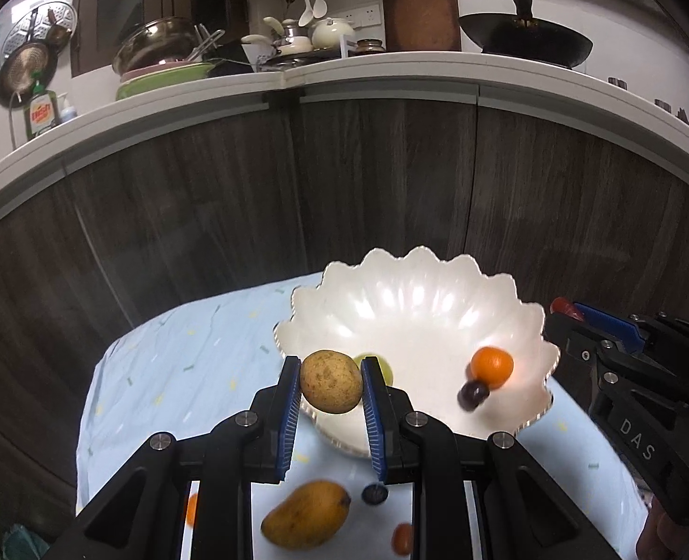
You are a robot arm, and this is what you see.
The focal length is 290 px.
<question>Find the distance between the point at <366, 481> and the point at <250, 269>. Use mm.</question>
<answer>~494 mm</answer>
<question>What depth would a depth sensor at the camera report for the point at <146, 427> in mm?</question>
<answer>~231 mm</answer>
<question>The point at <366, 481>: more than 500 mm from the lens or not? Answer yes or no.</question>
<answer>No</answer>
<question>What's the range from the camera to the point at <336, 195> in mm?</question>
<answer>~573 mm</answer>
